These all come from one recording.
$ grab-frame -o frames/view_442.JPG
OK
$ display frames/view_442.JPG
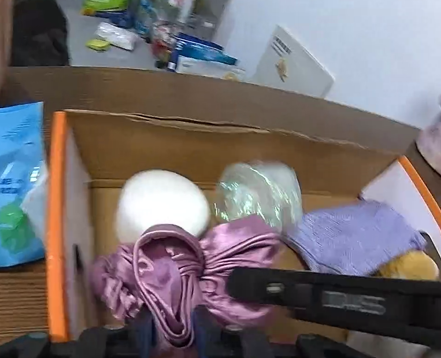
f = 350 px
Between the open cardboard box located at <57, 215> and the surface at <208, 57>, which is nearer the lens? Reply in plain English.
Looks like the open cardboard box located at <57, 215>.
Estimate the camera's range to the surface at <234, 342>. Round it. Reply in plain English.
The depth is 9 centimetres.
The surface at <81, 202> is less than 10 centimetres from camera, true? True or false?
false
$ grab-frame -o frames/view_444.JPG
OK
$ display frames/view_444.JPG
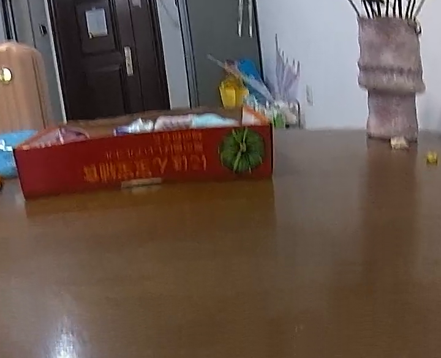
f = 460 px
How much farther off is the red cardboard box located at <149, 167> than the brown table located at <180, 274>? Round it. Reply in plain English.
The red cardboard box located at <149, 167> sits 23 centimetres further back.
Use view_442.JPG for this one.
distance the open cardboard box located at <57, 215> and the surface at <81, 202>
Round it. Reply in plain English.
Around 5 centimetres, point to point.
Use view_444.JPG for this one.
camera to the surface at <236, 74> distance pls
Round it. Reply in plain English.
Somewhere near 288 centimetres.
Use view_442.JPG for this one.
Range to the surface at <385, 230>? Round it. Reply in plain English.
That's 27 centimetres.
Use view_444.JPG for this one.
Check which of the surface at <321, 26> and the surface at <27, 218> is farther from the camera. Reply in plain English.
My answer is the surface at <321, 26>.
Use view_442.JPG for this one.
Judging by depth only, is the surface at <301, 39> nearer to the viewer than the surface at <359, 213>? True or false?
false
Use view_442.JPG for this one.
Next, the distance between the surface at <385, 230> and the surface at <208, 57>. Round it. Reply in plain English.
About 145 centimetres, straight-line.
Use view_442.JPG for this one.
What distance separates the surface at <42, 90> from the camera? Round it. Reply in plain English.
Depth: 31 centimetres.
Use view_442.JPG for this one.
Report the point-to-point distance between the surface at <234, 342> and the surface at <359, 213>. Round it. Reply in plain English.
Around 21 centimetres, point to point.
